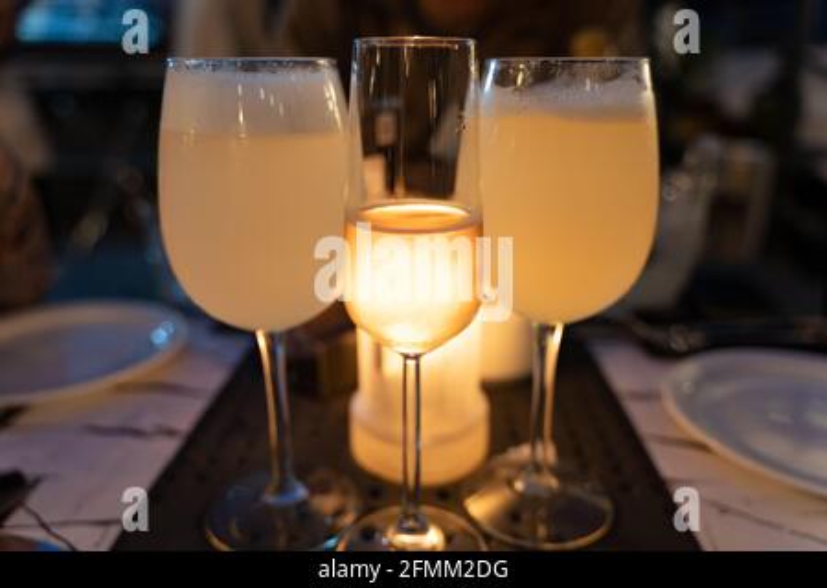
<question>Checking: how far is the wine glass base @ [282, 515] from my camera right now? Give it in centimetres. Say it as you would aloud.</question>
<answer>Fifty centimetres</answer>
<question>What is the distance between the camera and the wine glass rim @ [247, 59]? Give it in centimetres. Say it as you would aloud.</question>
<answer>Forty-five centimetres</answer>
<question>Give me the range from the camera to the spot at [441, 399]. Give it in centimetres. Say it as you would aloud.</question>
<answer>Fifty-three centimetres</answer>
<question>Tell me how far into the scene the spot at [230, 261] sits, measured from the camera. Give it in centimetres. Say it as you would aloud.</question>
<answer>Forty-six centimetres</answer>
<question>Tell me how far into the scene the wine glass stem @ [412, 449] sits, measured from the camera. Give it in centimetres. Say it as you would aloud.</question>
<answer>Fifty-one centimetres</answer>
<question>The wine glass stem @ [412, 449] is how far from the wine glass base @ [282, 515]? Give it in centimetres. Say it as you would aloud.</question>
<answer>Seven centimetres</answer>
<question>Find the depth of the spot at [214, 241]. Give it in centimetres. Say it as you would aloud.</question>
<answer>Forty-six centimetres</answer>
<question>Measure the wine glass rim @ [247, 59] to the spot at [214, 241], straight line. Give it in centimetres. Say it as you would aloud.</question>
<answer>Eight centimetres</answer>
